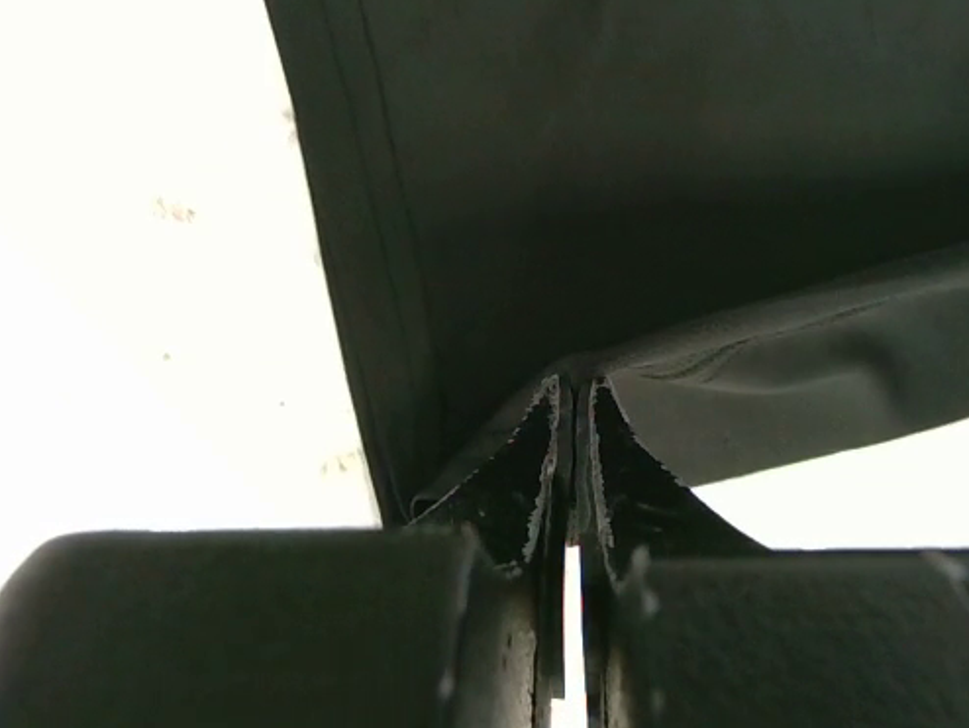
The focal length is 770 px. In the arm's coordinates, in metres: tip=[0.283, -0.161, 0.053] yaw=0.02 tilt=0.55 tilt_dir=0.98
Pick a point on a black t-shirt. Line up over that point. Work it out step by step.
Black t-shirt: at (730, 85)
Spot straight below the gripper: (516, 305)
Gap right in the image ≈ 0.053 m
Gap up in the image ≈ 0.049 m
Image right, in the arm's axes = (cos(yaw), sin(yaw)) = (cos(0.02), sin(0.02)) = (1.000, 0.020)
Image up, in the arm's axes = (-sin(yaw), cos(yaw)) = (-0.020, 1.000)
Move = gap right · image right + gap up · image up = 0.053 · (1.000, 0.020) + 0.049 · (-0.020, 1.000) = (0.052, 0.050) m
Goal = tip + move = (0.283, -0.161) + (0.052, 0.050) = (0.335, -0.111) m
Length of the move = √(0.052² + 0.050²) = 0.072 m
Already lined up (within 0.02 m)? 0.072 ≥ 0.02, so no
